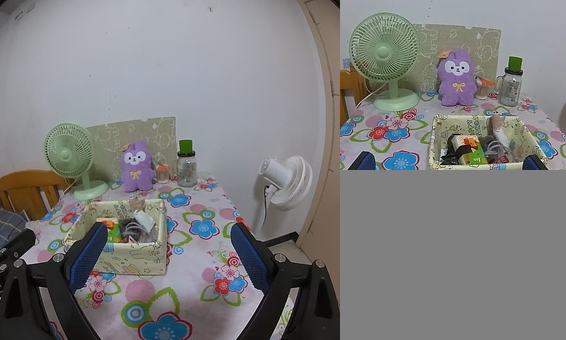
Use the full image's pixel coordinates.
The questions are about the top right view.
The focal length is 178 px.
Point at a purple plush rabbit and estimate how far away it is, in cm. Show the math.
Location: (457, 82)
Endpoints: (439, 78), (475, 77)
Span in pixels = sqrt((475 - 439)**2 + (78 - 77)**2) = 36 px
Actual span ~ 13.6 cm
Distance = focal length * actual span / span in pixels = 178 * 13.6 / 36 = 67.2 cm
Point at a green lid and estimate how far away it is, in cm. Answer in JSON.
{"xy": [515, 64], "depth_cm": 61.2}
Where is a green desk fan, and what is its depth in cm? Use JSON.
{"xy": [385, 57], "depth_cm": 47.7}
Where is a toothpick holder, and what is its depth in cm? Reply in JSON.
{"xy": [482, 88], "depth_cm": 69.4}
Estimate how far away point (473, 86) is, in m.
0.662
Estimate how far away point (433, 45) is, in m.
0.701
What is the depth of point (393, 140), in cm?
45.2
